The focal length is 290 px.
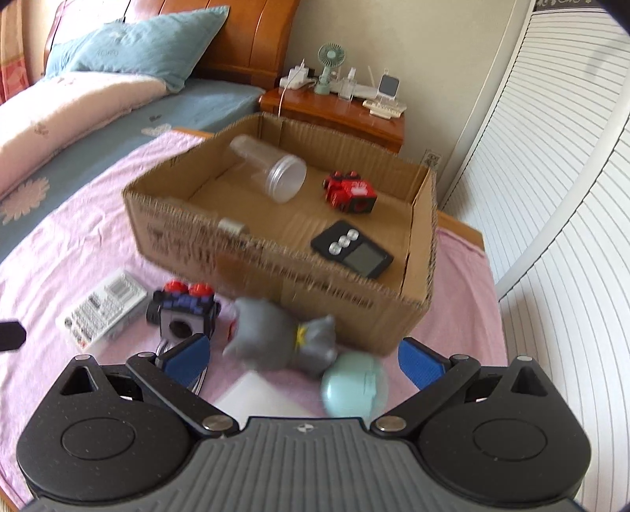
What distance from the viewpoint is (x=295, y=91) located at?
91.0 cm

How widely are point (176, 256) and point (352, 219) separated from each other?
19.8cm

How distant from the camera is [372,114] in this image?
89.4cm

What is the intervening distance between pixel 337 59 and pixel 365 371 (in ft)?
3.475

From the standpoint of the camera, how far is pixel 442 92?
0.956 m

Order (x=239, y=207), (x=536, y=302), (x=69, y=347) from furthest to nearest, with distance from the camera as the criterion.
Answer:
(x=536, y=302) > (x=239, y=207) > (x=69, y=347)

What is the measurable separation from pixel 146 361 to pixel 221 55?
1.230 meters

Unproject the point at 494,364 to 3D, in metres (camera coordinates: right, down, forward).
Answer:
(0.194, 0.096, 0.243)

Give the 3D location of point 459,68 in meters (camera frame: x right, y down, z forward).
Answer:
(0.629, -0.815, 0.854)

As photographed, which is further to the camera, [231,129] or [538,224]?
[538,224]

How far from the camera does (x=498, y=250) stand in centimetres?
68.2

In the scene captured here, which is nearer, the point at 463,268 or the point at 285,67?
the point at 463,268

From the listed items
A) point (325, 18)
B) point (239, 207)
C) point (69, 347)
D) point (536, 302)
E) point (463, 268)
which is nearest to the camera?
point (69, 347)

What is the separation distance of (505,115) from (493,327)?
3.069 feet

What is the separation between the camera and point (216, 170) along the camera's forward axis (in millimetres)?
330

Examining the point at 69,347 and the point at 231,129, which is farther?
the point at 231,129

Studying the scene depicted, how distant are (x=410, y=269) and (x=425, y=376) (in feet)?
0.577

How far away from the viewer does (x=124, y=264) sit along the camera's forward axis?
0.816 feet

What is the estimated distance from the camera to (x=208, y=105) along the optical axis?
757 mm

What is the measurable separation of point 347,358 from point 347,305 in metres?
0.045

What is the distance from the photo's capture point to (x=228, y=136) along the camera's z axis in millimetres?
325

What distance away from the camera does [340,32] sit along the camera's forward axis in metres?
0.890

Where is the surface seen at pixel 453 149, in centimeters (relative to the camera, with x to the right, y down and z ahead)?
(66.6, -54.0, 111.4)
